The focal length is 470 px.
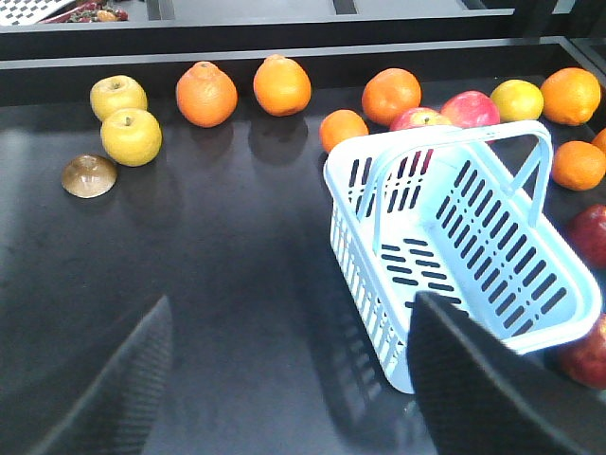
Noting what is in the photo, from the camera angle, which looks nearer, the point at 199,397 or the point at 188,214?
the point at 199,397

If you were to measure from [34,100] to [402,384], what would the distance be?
0.686 m

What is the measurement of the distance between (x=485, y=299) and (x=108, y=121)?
1.763ft

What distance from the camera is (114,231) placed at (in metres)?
0.602

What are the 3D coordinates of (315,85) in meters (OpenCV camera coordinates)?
(0.043, -0.216, 0.831)

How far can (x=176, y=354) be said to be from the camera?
50.2 cm

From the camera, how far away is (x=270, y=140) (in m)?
0.738

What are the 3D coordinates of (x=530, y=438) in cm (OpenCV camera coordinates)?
(3.4, 3.3, 6.8)

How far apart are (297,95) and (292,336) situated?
378 millimetres

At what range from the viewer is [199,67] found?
0.703 meters

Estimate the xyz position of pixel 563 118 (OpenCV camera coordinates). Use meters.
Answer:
(0.447, -0.147, 0.775)

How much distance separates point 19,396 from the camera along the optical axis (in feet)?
0.255

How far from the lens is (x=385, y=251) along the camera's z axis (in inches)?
23.77

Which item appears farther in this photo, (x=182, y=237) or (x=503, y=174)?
(x=182, y=237)

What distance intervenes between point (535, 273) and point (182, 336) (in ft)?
1.275

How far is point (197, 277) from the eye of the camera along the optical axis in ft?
1.861

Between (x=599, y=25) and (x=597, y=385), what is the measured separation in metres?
0.683

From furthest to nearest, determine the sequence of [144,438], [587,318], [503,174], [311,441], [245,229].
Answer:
[245,229], [503,174], [311,441], [587,318], [144,438]

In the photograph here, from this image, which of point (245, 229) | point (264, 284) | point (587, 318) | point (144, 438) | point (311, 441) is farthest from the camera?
point (245, 229)

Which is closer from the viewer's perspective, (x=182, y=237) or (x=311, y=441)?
(x=311, y=441)

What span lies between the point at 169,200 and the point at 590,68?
0.733m

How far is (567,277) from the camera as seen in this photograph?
17.34 inches

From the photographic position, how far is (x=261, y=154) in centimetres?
71.7
